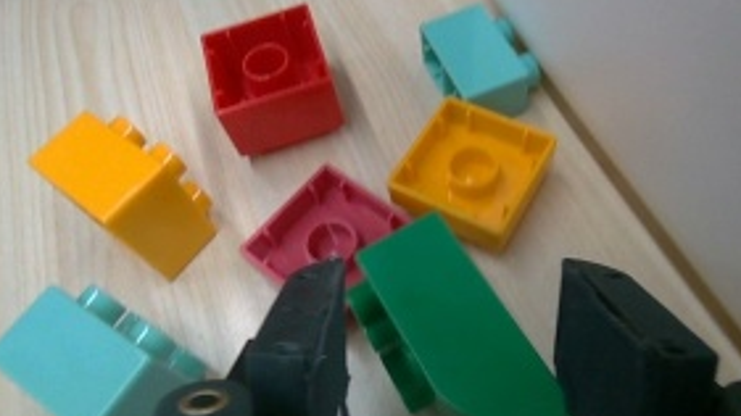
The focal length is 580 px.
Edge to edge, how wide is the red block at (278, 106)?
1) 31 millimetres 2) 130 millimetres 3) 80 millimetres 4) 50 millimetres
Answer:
1) 31 millimetres
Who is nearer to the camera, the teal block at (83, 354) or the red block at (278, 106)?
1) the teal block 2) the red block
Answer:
1) the teal block
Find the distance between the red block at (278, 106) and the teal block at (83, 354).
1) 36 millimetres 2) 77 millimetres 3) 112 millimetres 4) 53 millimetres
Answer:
2) 77 millimetres
